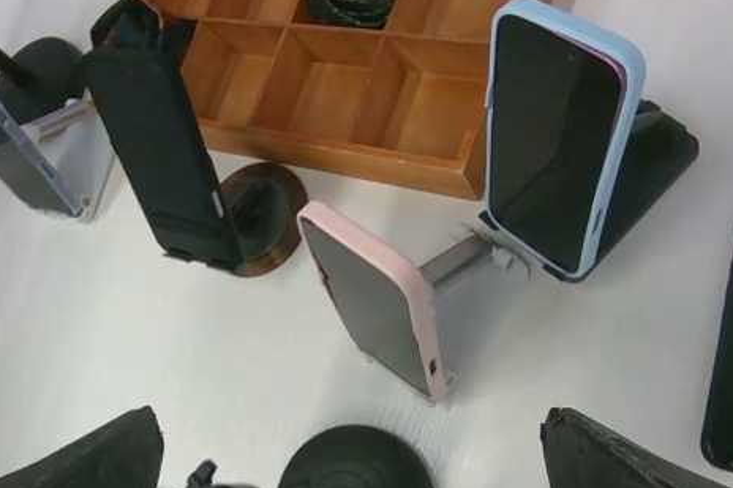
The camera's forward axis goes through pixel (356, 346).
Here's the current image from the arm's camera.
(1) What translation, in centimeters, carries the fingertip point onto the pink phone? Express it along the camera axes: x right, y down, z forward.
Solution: (1.3, -4.2, 17.5)
